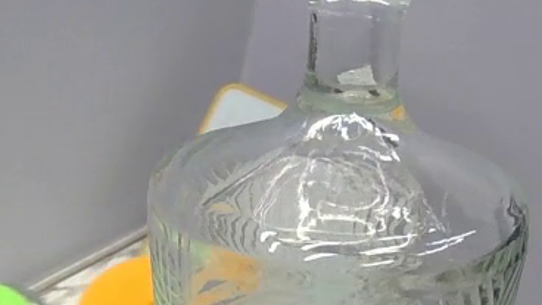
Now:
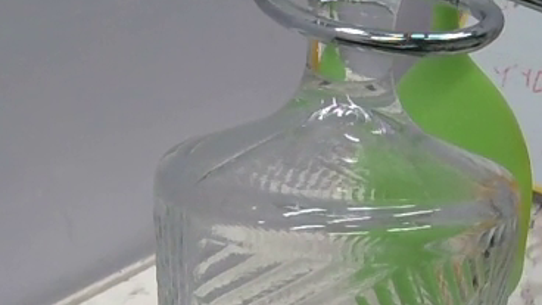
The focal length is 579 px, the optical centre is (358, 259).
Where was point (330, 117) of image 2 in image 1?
moved
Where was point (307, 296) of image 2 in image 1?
moved
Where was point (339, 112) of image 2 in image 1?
moved
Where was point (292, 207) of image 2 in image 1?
moved
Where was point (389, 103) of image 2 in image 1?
moved
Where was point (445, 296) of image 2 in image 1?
moved
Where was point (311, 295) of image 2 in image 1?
moved
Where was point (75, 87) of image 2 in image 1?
out of view
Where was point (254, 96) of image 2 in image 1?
out of view
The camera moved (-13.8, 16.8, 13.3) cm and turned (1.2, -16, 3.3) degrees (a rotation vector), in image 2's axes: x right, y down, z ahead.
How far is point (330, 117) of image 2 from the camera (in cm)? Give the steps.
Same point in image 1: it moved, so can't triangulate
Estimated depth ≈ 9.3 cm
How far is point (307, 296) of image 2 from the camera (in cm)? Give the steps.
Same point in image 1: it moved, so can't triangulate
Estimated depth ≈ 8.2 cm
